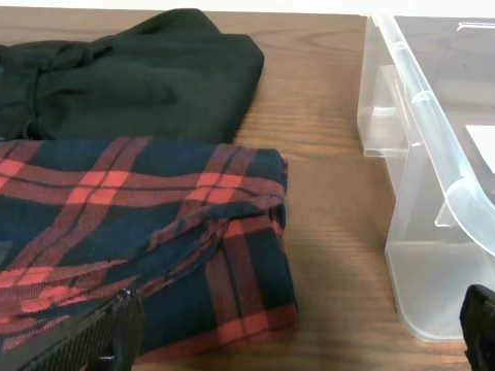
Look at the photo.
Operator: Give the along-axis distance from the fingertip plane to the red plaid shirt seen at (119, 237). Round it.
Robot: 9cm
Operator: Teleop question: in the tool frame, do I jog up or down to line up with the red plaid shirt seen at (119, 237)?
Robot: down
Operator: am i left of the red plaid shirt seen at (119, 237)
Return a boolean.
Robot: false
